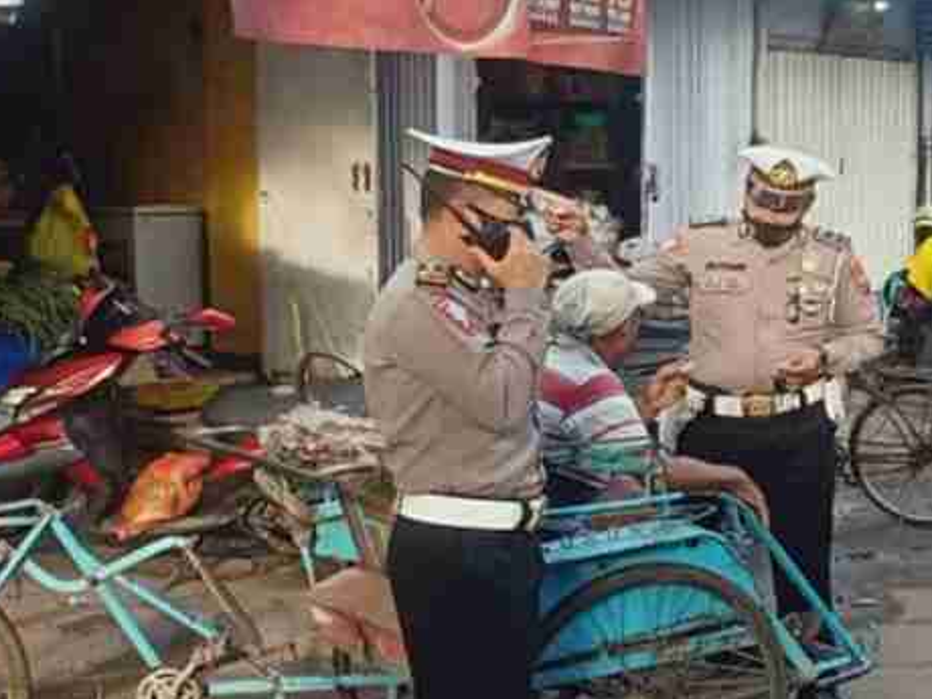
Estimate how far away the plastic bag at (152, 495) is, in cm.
639.5
